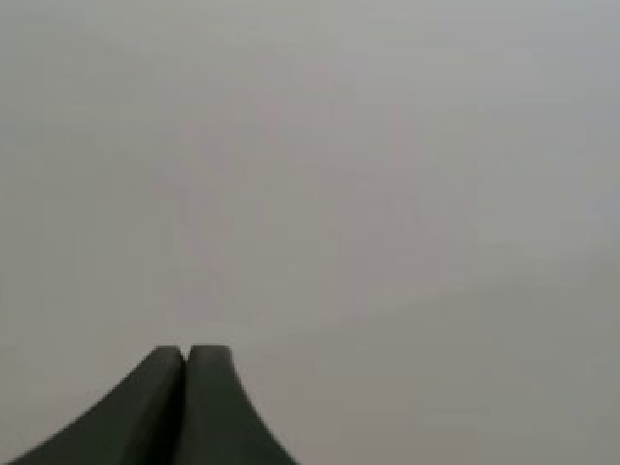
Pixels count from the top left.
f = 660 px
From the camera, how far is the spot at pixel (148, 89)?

About 31.0 cm from the camera.

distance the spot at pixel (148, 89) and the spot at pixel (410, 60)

They're about 12.5 cm apart.

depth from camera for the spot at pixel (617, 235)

Estimated at 33.7 cm.

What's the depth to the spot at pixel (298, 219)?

Roughly 33.6 cm from the viewpoint.

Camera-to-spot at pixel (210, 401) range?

Around 9.5 cm.

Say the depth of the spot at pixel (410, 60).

The camera is 30.2 cm from the spot at pixel (410, 60).

